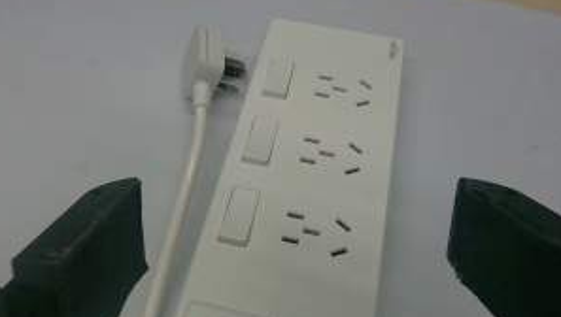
Less than 40 centimeters from the camera: is that where the spot at (320, 29) is?
[A] Yes
[B] No
[A] Yes
Tell me how far it is between the spot at (327, 253) and the spot at (425, 14).
[A] 20.6 centimeters
[B] 41.7 centimeters
[A] 20.6 centimeters
Length of the straight line joining the spot at (554, 193) and the spot at (27, 93)?
[A] 32.8 centimeters
[B] 52.4 centimeters
[A] 32.8 centimeters
What is the distance between the camera and the spot at (425, 14)?
[A] 15.5 centimeters
[B] 4.0 centimeters
[C] 7.9 centimeters
[D] 30.6 centimeters
[D] 30.6 centimeters
What's the spatial distance between the spot at (331, 300) and the spot at (320, 29)?
[A] 16.6 centimeters
[B] 10.0 centimeters
[C] 6.1 centimeters
[D] 27.3 centimeters
[A] 16.6 centimeters
I'm checking: the spot at (27, 93) further than 10 centimeters from the camera?
[A] Yes
[B] No
[A] Yes
Which of the two, the spot at (299, 221) or the spot at (554, 193), is further from the camera?
[A] the spot at (299, 221)
[B] the spot at (554, 193)
[B] the spot at (554, 193)
